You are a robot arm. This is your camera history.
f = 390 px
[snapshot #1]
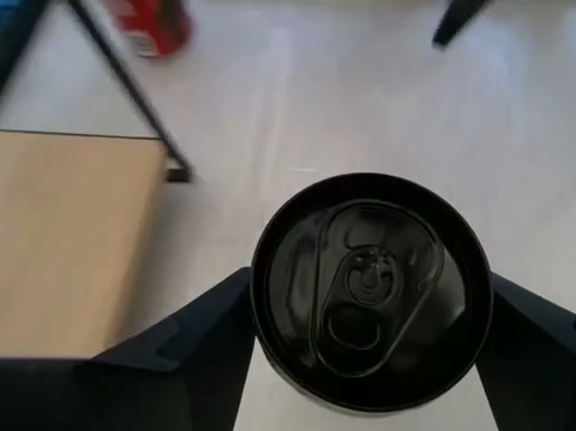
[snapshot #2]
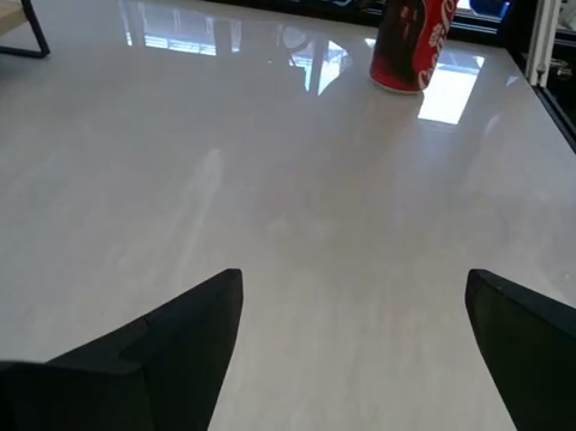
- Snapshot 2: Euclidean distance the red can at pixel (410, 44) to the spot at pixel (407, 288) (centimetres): 25.4
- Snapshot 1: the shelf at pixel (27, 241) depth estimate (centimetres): 24.9
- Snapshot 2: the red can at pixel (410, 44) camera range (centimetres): 36.8
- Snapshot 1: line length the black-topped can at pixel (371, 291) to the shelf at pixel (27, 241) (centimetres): 24.2
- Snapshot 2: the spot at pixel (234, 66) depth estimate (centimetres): 41.5
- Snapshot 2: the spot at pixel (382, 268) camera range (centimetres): 23.9
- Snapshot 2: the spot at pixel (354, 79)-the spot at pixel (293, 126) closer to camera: spot at pixel (293, 126)
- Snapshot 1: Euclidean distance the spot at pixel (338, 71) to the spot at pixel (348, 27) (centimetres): 5.2
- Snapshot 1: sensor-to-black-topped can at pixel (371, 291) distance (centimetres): 9.0
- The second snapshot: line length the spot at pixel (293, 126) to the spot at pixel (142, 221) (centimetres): 15.9
